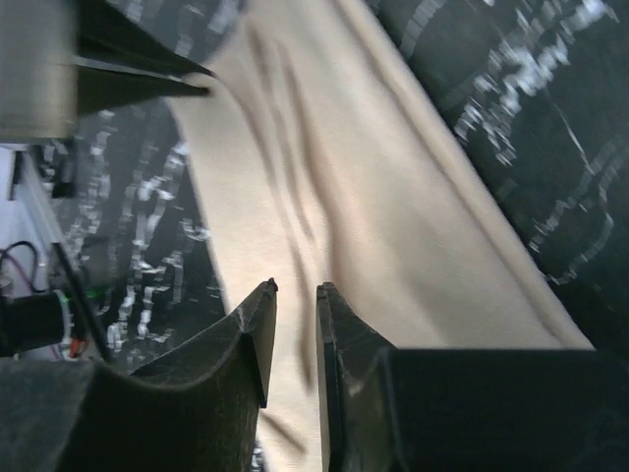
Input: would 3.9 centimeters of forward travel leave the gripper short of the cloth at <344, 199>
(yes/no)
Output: yes
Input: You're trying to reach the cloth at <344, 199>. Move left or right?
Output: right
